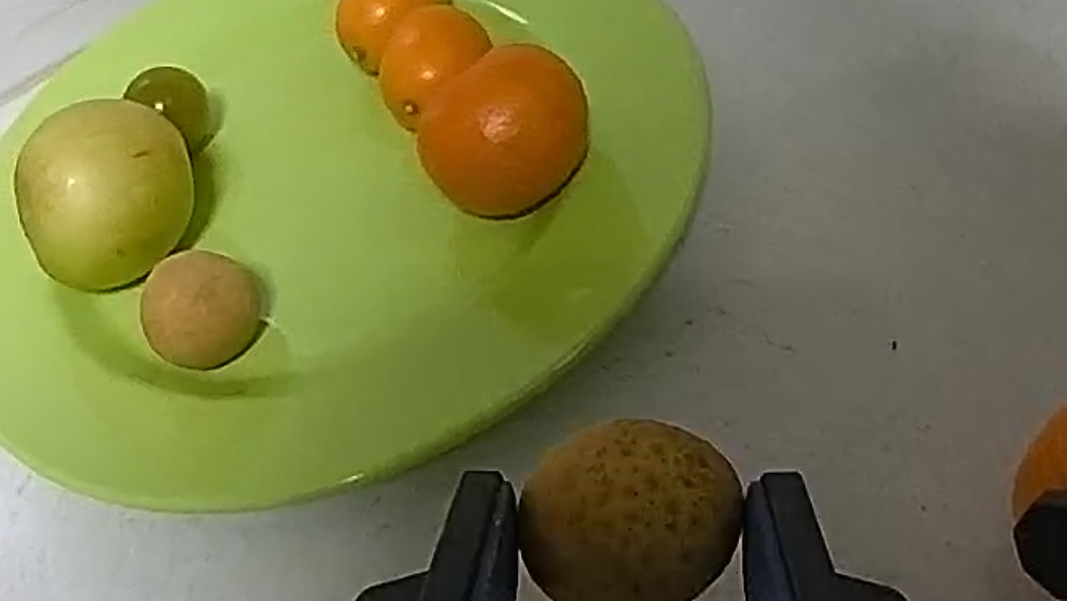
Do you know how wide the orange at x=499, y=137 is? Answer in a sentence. I'd estimate 4.2 centimetres.
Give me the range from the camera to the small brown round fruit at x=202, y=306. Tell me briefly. Approximately 21.3 centimetres.
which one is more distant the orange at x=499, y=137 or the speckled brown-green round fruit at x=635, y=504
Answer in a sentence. The orange is more distant.
